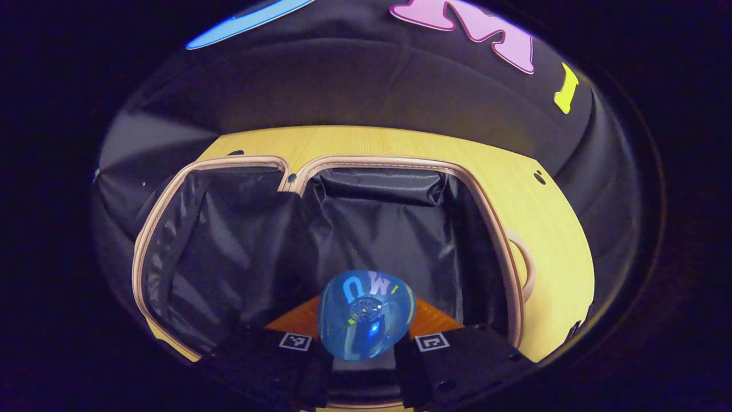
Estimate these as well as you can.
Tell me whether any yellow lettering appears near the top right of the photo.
Yes, there is.
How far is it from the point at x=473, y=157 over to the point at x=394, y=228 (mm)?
347 millimetres
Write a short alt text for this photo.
Gripper holding a shiny blue object over black-lined compartments
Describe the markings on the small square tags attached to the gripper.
They carry black-and-white blocky patterns like fiducial markers.
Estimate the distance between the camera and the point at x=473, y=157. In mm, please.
397 millimetres
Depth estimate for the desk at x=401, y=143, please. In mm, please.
389 millimetres
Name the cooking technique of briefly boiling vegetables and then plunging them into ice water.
Blanching
